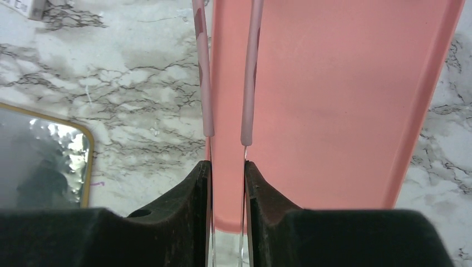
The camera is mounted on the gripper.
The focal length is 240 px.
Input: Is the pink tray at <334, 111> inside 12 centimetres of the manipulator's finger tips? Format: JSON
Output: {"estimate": false}
